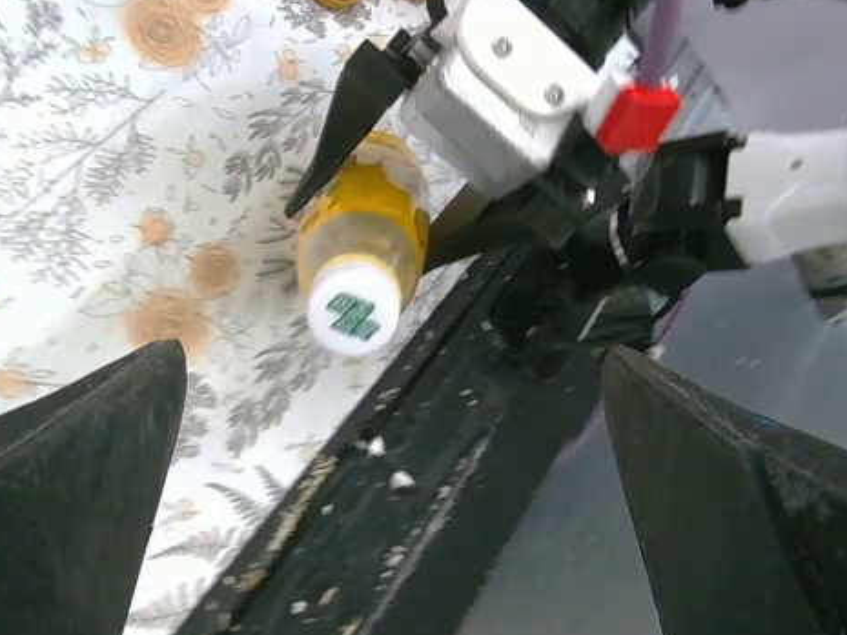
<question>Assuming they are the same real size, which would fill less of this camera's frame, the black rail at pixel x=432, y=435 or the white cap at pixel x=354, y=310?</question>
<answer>the black rail</answer>
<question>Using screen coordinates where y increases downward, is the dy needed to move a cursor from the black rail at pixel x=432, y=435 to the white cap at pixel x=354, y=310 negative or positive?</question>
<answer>negative</answer>
